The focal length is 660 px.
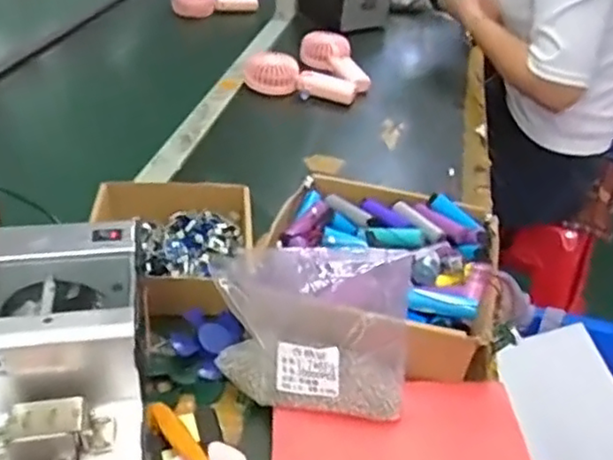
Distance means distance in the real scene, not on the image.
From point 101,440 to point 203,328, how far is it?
0.560ft

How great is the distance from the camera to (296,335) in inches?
21.91

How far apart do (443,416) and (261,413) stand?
0.484 feet

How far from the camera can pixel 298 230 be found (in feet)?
2.13

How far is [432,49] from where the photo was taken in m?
1.37

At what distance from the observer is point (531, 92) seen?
101.0cm

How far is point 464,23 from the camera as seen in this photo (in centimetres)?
109.3

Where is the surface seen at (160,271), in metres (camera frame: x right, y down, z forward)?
(-0.140, 0.039, 0.630)

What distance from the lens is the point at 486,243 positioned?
647 mm

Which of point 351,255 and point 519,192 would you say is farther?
point 519,192

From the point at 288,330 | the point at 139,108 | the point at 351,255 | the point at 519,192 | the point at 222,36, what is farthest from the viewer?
the point at 139,108

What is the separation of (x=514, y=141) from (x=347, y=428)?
2.569 ft

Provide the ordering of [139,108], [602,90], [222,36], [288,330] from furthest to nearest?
1. [139,108]
2. [222,36]
3. [602,90]
4. [288,330]

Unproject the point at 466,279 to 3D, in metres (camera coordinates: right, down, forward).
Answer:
(0.147, 0.046, 0.606)

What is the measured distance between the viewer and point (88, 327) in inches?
15.92

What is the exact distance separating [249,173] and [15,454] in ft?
2.36

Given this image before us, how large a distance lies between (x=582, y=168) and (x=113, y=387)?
90.9 cm

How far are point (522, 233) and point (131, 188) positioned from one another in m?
0.75

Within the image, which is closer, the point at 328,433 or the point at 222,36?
the point at 328,433

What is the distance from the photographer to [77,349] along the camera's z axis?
0.41 meters

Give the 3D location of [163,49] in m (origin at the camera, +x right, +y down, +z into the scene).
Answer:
(-0.344, -0.431, 1.573)

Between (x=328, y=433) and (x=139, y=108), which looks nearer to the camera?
(x=328, y=433)

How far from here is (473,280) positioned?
1.967 feet
